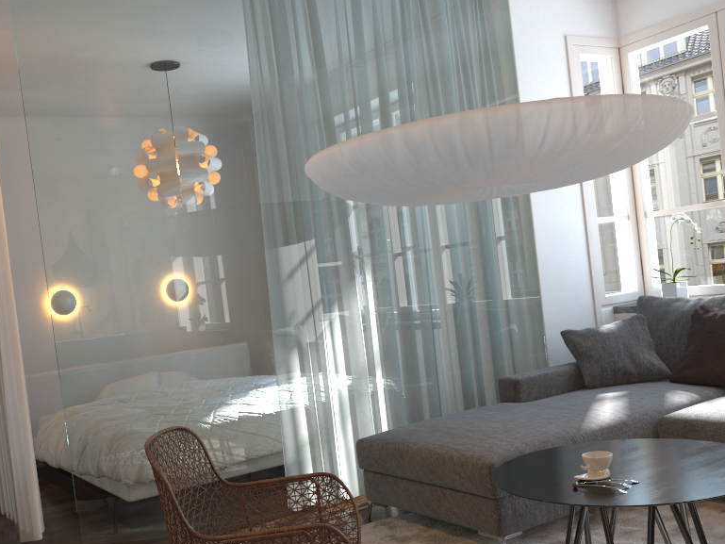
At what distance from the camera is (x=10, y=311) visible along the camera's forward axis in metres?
4.13

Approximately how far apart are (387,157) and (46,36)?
1.72 metres

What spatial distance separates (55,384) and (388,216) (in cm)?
321

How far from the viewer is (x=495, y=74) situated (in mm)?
4983

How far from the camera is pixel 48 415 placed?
19.8 feet

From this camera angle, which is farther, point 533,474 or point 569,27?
point 569,27

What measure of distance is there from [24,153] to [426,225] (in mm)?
3707

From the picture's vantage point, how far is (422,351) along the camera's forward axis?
454cm

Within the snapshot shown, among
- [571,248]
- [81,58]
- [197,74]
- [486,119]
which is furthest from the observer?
[571,248]

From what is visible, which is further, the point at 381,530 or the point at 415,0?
the point at 415,0

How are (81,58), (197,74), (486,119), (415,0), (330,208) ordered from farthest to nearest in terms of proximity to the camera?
(415,0)
(330,208)
(197,74)
(81,58)
(486,119)

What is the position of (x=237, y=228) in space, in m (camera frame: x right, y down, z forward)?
(-0.60, -0.21, 3.97)

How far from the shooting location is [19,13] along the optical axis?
11.4ft

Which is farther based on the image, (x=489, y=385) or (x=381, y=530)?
(x=489, y=385)

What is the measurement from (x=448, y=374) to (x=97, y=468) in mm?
1984

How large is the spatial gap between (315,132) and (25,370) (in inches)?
142

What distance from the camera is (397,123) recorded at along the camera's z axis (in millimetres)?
4556

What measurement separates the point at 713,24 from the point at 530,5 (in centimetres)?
106

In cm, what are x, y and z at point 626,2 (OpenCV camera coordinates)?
(169, -173, 554)

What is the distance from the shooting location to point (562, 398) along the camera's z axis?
432 centimetres

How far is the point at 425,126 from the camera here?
2667 mm

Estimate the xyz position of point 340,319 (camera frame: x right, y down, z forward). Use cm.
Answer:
(-11, 24, 426)

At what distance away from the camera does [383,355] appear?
4.39 meters
